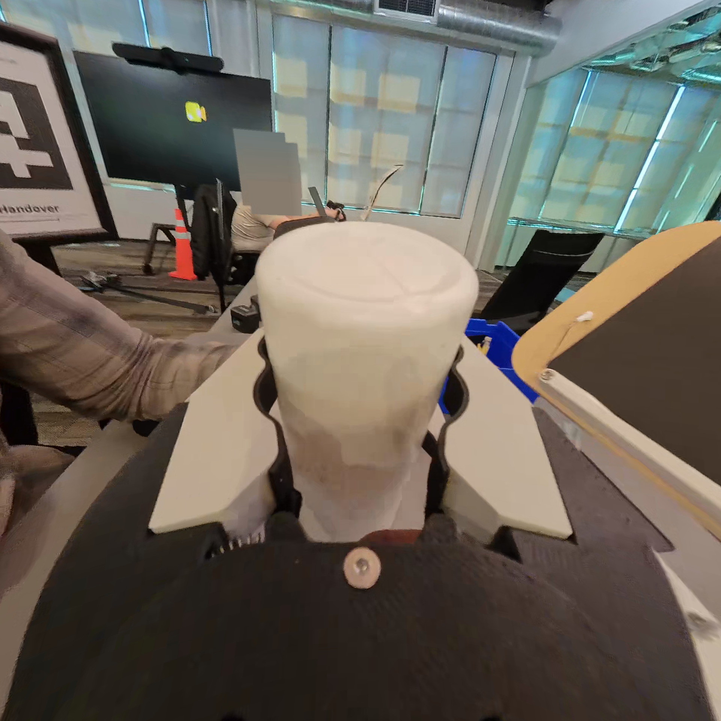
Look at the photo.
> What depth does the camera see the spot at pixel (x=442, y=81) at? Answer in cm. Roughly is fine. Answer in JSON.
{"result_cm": 409}
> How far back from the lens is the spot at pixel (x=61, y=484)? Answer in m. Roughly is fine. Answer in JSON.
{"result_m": 0.34}
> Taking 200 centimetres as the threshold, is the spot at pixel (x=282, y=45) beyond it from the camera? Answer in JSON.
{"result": true}
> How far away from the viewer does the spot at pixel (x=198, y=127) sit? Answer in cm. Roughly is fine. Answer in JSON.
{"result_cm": 301}
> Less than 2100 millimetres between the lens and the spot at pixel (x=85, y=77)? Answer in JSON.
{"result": false}
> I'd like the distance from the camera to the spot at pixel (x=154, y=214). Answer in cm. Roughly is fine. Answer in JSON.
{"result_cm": 424}
